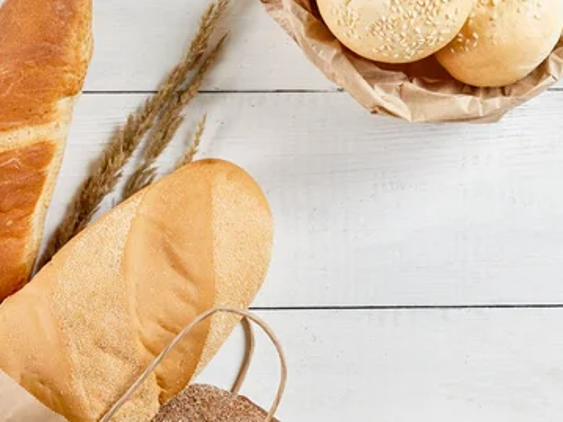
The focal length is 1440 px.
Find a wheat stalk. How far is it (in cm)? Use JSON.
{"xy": [170, 124], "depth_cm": 86.6}
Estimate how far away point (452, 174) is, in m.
0.890
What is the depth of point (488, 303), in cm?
89.8
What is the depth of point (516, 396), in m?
0.900
